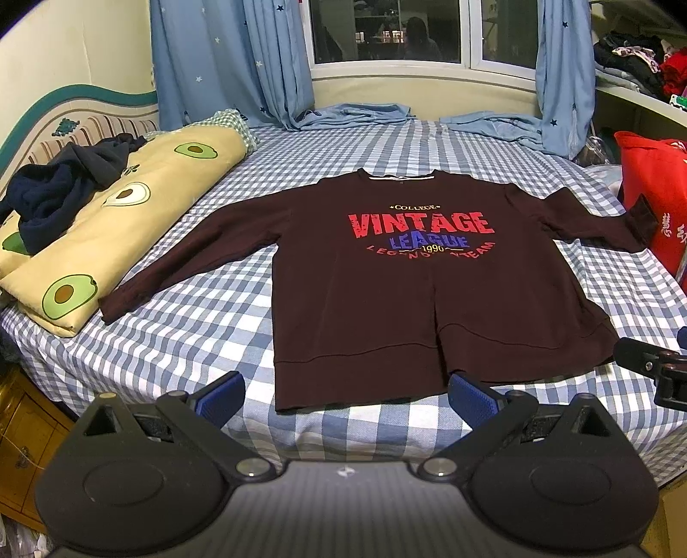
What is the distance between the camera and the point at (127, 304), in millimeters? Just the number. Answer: 419
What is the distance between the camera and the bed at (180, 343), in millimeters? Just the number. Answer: 366
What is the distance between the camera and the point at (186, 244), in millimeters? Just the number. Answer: 526
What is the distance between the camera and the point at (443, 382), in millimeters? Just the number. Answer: 288
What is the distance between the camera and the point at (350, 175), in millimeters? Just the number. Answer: 730
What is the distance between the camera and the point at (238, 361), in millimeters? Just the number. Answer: 345
